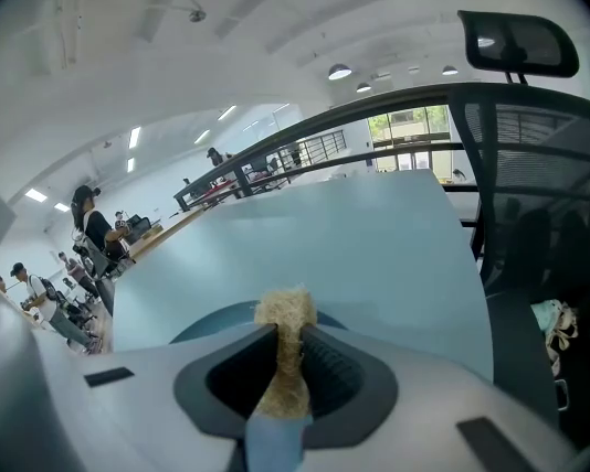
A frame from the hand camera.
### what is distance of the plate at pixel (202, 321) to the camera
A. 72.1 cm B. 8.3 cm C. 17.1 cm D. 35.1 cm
C

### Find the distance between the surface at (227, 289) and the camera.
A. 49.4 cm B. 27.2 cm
B

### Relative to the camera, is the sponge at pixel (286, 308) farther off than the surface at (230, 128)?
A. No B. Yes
A

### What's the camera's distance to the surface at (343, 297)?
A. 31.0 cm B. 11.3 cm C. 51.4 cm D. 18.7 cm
D

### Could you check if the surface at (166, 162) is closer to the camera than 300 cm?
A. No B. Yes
A

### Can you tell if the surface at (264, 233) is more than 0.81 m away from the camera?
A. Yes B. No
B

